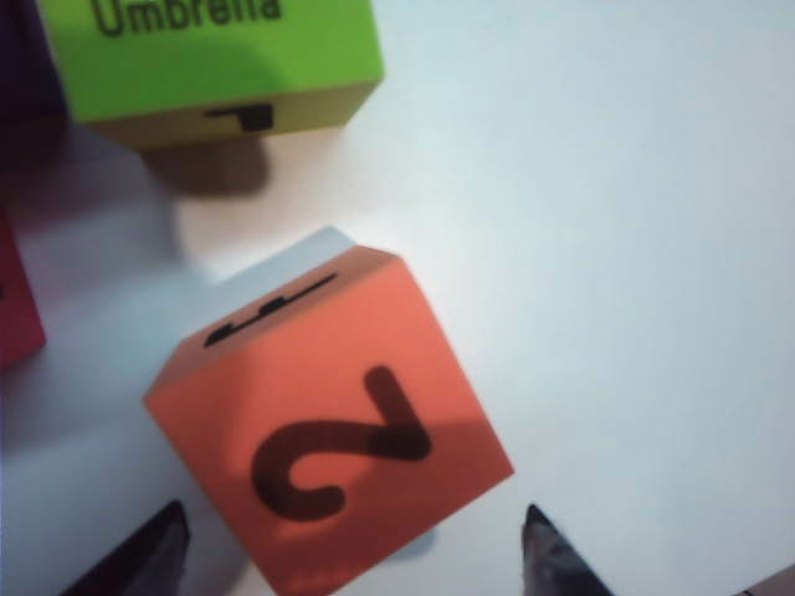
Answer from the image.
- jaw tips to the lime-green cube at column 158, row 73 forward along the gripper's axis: 30 millimetres
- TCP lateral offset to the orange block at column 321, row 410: Left 6 millimetres
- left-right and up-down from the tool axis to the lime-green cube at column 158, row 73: Left 30 millimetres, then up 67 millimetres
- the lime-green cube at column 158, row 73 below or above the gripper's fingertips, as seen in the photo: Above
